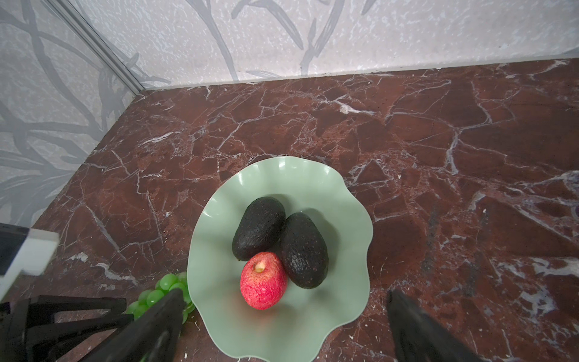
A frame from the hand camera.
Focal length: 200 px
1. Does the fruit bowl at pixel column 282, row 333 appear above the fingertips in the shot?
No
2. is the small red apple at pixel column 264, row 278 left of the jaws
Yes
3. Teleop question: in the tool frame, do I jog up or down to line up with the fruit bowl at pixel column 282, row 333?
Down
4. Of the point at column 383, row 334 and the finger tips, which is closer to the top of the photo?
The finger tips
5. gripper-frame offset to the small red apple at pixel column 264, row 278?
Left by 0.018 meters; down by 0.109 meters; forward by 0.100 meters
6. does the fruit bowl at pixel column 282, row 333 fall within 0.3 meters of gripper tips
Yes
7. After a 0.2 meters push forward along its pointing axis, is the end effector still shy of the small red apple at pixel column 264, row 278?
No
